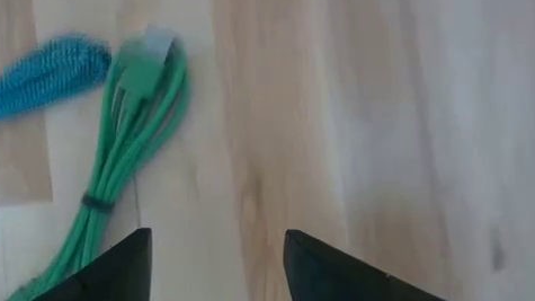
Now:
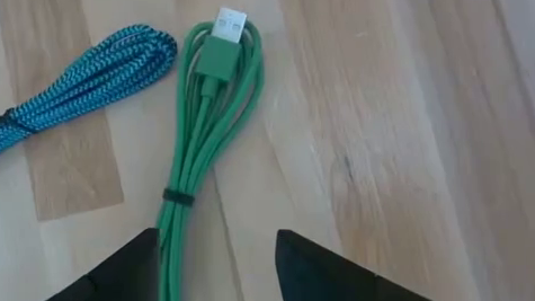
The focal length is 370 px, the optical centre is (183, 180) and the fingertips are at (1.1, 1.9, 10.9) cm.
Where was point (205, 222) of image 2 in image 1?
[122, 226]
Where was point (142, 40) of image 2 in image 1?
[76, 53]
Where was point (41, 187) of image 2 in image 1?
out of view
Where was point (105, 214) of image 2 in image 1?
[35, 210]
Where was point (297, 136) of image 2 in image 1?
[214, 154]
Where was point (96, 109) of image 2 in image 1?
[34, 110]
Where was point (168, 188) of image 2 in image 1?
[87, 194]
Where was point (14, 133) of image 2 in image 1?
out of view
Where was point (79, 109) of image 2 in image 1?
[18, 110]
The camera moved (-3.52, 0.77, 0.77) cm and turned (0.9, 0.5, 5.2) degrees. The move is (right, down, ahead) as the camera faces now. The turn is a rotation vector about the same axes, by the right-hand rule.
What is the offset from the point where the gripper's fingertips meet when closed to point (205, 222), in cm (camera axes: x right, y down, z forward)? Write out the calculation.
Match in image 1: (122, 226)
Lens distortion: small
Corrected for the turn = (122, 226) rotated by (-0.9, -0.5, -5.2) degrees = (123, 237)
Parallax in x = 123 - 205 = -82 px
Pixels from centre = 123 - 183 = -60 px
Depth = (focal length * move right - pixels from centre * move ahead) / parallax = (370 * (-3.52) - (-60) * 0.77) / (-82) = (-1302.4 - (-46.2)) / (-82) = -1256.2 / (-82) = 15.3 cm
Right of the camera = (x - centre x) * depth / focal length = (205 - 183) * 15.3 / 370 = 0.9 cm
Down from the camera = (y - centre y) * depth / focal length = (222 - 180) * 15.3 / 370 = 1.7 cm
Offset = (right, down, depth) - fingertips = (0.9, 1.7, 15.3) - (1.1, 1.9, 10.9) = (-0.2, -0.2, 4.4) cm
Between the fingers? no
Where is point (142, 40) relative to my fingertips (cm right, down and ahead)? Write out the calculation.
Match in image 1: (76, 53)
Lens distortion: small
Corrected for the turn = (76, 53) rotated by (-0.9, -0.5, -5.2) degrees = (62, 69)
Parallax in x = 62 - 142 = -80 px
Pixels from centre = 62 - 183 = -121 px
Depth = (focal length * move right - pixels from centre * move ahead) / parallax = (370 * (-3.52) - (-121) * 0.77) / (-80) = (-1302.4 - (-93.17)) / (-80) = -1209.23 / (-80) = 15.1 cm
Right of the camera = (x - centre x) * depth / focal length = (142 - 183) * 15.1 / 370 = -1.7 cm
Down from the camera = (y - centre y) * depth / focal length = (40 - 180) * 15.1 / 370 = -5.7 cm
Offset = (right, down, depth) - fingertips = (-1.7, -5.7, 15.1) - (1.1, 1.9, 10.9) = (-2.8, -7.6, 4.2) cm
Between the fingers? no
